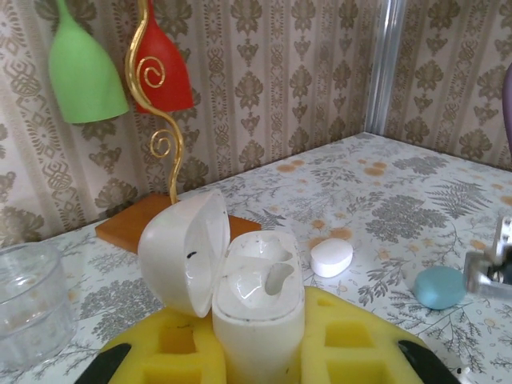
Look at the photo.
The distance between the lens and the light-blue case located at (x=440, y=286) is thirty-three centimetres.
A grasp on the white pebble case located at (x=332, y=258) requires a jaw opening of about five centimetres.
distance from the white pebble case located at (x=332, y=258) to the light-blue case located at (x=440, y=286) is roughly twelve centimetres
The charging case located at (x=258, y=307) lies at a distance from the lid located at (x=183, y=252) of about two centimetres.
